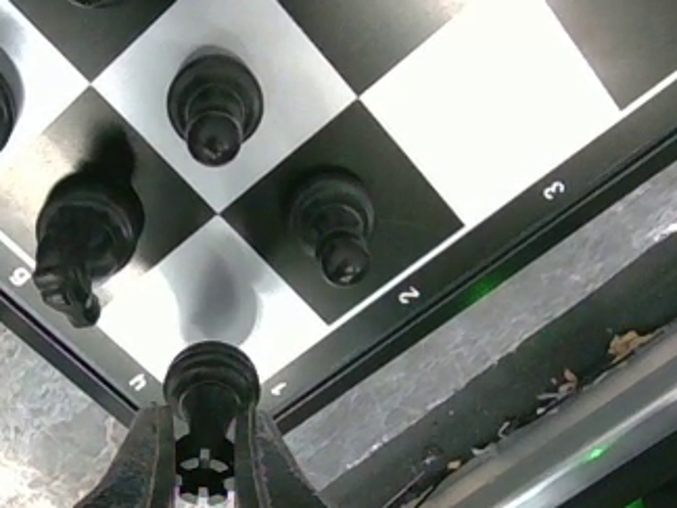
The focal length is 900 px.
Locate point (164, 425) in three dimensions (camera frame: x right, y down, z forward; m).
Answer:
(-0.026, 0.026, 0.131)

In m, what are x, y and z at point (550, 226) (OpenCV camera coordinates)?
(0.037, -0.004, 0.169)

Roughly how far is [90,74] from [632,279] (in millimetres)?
132

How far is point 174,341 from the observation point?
172 mm

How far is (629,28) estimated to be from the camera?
6.11 inches

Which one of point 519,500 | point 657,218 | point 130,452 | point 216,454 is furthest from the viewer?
point 519,500

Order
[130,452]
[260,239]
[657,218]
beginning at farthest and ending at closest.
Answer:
[657,218] > [260,239] > [130,452]

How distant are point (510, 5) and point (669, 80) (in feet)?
0.101

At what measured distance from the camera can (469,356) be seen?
0.200 meters

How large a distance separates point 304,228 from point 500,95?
0.039m

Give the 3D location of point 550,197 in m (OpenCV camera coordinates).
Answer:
(0.037, -0.010, 0.167)

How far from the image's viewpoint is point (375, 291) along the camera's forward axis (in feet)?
0.564

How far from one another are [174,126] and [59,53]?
2.2 centimetres

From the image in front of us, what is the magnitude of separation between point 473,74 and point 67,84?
0.067m

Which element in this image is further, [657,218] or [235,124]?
[657,218]

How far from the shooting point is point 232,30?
14.7 cm

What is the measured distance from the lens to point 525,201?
0.167m

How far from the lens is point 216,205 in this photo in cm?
16.0

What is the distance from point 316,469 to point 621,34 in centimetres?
11.4

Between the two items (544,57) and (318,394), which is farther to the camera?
(318,394)

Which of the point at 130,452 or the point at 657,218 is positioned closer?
the point at 130,452

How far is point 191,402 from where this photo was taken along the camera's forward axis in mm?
153

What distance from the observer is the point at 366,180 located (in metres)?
0.161
